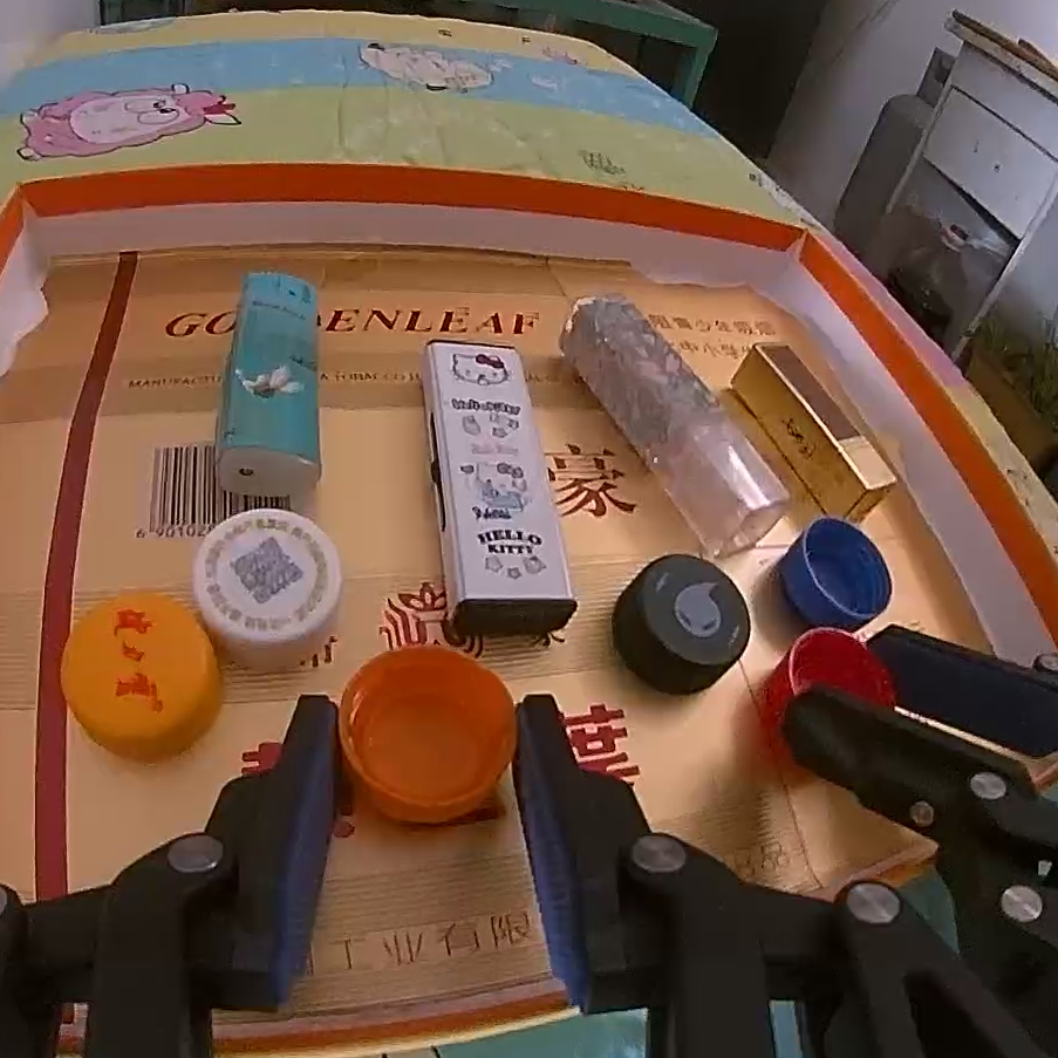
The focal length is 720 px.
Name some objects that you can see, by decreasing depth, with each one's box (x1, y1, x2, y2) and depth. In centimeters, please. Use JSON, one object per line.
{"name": "gold small box", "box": [731, 342, 897, 520], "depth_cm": 18.3}
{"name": "blue bottle cap", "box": [778, 517, 892, 630], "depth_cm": 16.7}
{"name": "clear plastic tube", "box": [560, 296, 790, 558], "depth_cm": 16.0}
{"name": "teal small box", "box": [216, 272, 321, 497], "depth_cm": 14.7}
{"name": "black bottle cap", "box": [612, 554, 751, 695], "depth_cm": 14.3}
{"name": "Hello Kitty box", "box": [423, 340, 576, 636], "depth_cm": 14.2}
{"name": "white bottle cap", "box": [192, 508, 342, 670], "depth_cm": 13.1}
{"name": "yellow bottle cap", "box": [60, 592, 220, 759], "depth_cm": 11.7}

